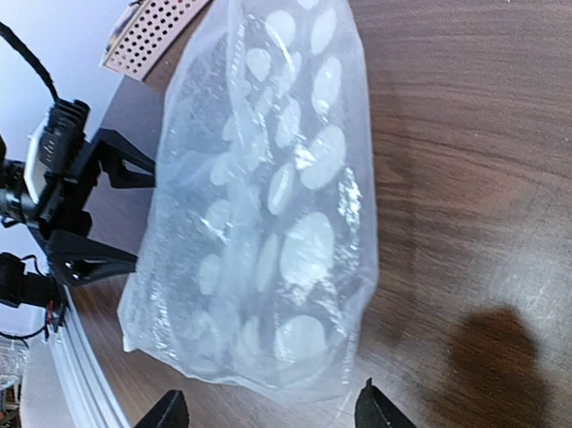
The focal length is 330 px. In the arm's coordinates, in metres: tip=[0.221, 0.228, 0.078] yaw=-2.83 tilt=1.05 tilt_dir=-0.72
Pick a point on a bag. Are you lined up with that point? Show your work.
Bag: at (252, 286)
Going straight down, the gripper lands at: (366, 389)
Offset right in the picture: about -0.058 m
Offset up in the picture: about 0.060 m
Picture right, in the arm's axes = (cos(yaw), sin(yaw)) = (cos(-2.83), sin(-2.83)) = (-0.952, -0.307)
Picture up, in the arm's axes = (-sin(yaw), cos(yaw)) = (0.307, -0.952)
Move = offset right * picture right + offset up * picture up = -0.058 * (-0.952, -0.307) + 0.060 * (0.307, -0.952) = (0.074, -0.039) m
New position = tip + move = (0.221, 0.228) + (0.074, -0.039) = (0.295, 0.189) m
Length of the move = sqrt(0.074^2 + (-0.039)^2) = 0.084 m
Lined up (within 0.02 m)? 0.084 >= 0.02, so no
